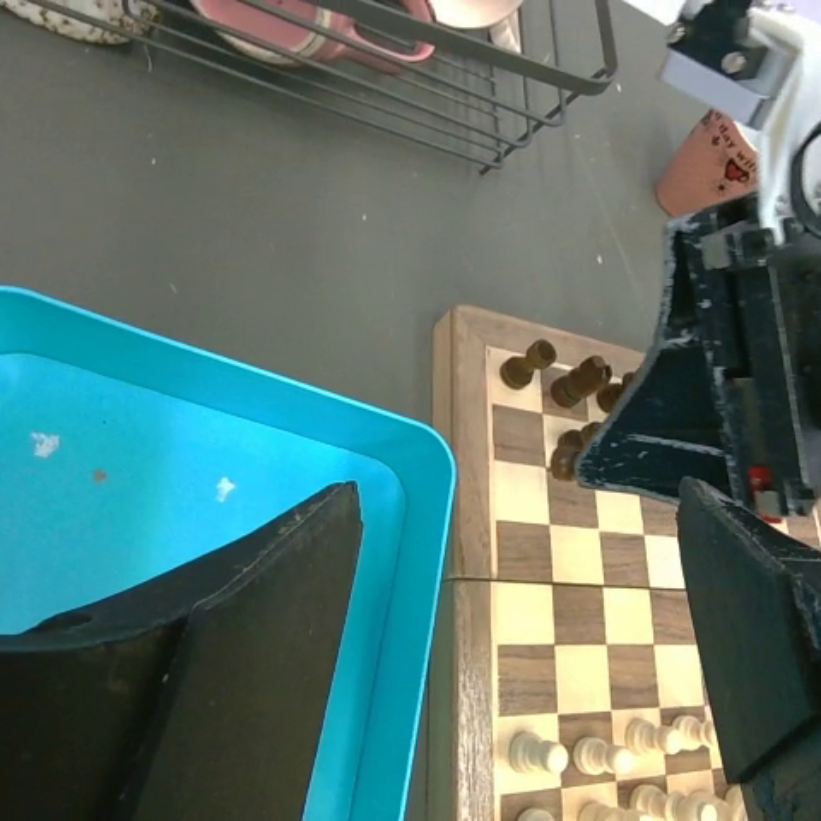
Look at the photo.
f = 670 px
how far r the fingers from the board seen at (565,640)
roughly 18.9 centimeters

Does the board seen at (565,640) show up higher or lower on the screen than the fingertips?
In the image, the board seen at (565,640) appears lower than the fingertips.

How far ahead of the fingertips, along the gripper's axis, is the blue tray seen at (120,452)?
7.6 centimeters forward.

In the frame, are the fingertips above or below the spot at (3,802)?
The fingertips appear above the spot at (3,802) in the frame.

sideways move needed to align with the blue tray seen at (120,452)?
Should be 15.9 centimeters to the left.

